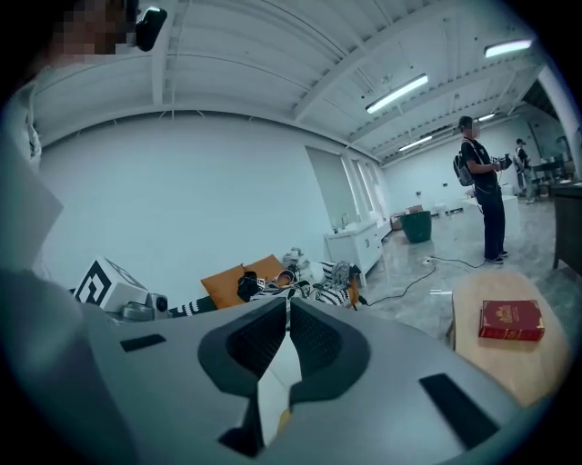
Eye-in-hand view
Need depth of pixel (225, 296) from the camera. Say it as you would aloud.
Ninety-seven centimetres.
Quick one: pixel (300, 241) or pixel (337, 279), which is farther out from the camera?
Pixel (300, 241).
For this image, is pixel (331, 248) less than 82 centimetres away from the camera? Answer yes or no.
No.
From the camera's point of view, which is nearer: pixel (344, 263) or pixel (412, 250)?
Pixel (344, 263).
